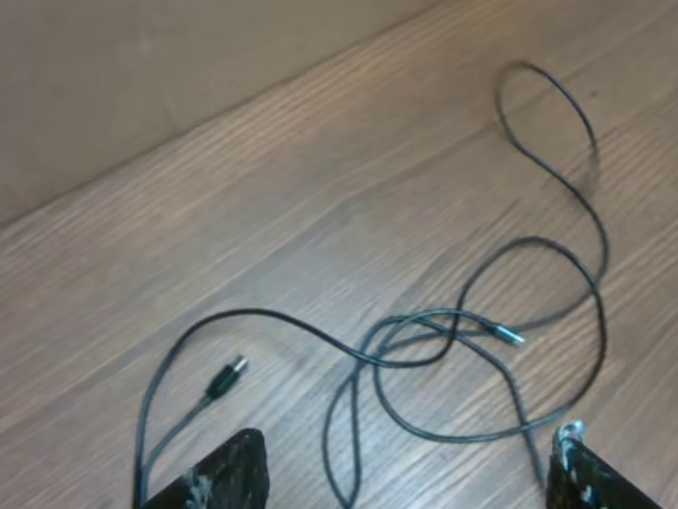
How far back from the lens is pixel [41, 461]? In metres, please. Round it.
0.44 m
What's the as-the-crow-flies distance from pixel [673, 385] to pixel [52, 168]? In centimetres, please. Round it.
60 cm
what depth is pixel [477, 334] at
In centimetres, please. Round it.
49 cm
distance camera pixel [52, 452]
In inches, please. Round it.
18 in
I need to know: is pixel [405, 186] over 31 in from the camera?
No
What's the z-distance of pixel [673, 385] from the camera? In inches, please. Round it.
18 in
